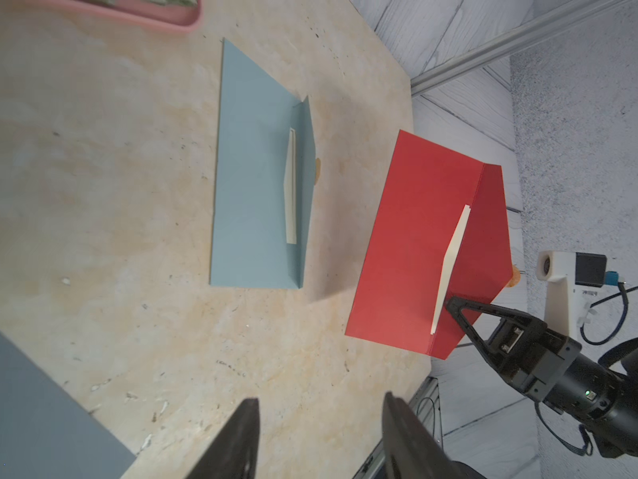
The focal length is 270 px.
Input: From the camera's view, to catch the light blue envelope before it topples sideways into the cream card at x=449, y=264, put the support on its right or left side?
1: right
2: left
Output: 1
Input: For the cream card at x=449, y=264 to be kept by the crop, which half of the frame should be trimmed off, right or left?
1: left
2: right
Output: 1
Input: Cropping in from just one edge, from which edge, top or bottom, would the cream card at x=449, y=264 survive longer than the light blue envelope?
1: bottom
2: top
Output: 2
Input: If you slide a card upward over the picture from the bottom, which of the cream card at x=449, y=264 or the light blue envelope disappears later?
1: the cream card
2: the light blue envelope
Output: 2
